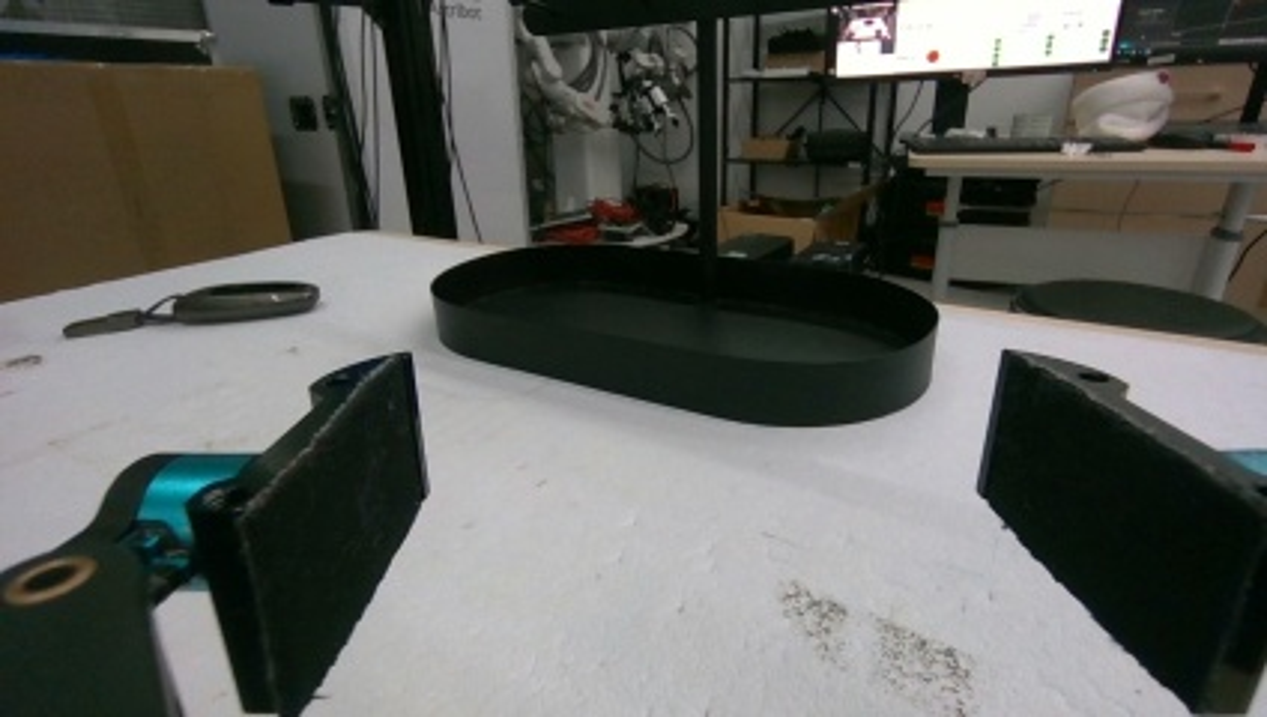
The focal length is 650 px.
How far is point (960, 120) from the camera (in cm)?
165.6
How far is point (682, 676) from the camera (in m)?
0.161
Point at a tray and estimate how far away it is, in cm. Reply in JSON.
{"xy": [754, 342], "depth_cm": 37.0}
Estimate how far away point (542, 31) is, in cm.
40.4
